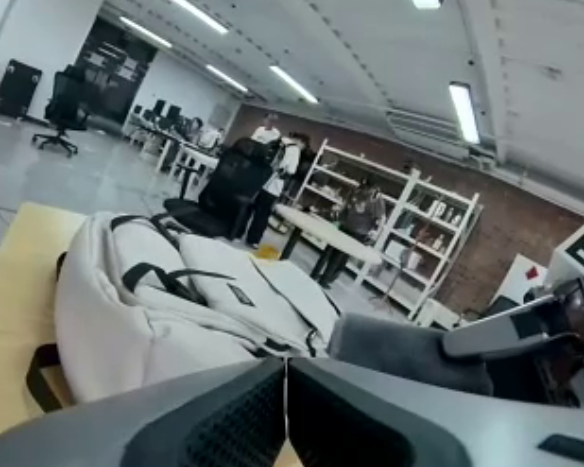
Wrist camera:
Question: If I'm looking through this camera, how far away is the spot at (135,174)? Tell me briefly.
Answer: 3.80 meters.

Question: does the spot at (439,63) sit further than 1.9 meters away from the lens
Write 1 for yes and 0 for no.
Answer: 1

Question: I wonder if the spot at (401,29) is further away from the camera than the spot at (518,191). Write 1 for yes and 0 for no.
Answer: 0

Question: Tell me which of the spot at (535,307) and the spot at (467,229) is more distant from the lens. Tell me briefly.
Answer: Farther: the spot at (467,229)

Question: Taking depth into account, what's the distance between the spot at (401,29) and the spot at (535,307)? Tell me briefly.
Answer: Close to 3.30 meters.

Question: Depth to the spot at (463,184), please. Answer in a sentence.
Answer: It's roughly 4.18 meters from the lens.

